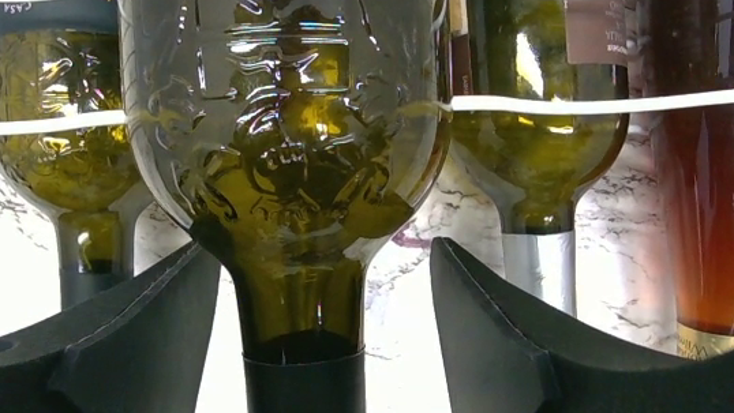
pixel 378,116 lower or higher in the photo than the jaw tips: higher
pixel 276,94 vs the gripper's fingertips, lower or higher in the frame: higher
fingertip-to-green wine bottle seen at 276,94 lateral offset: left: 0.2 inches
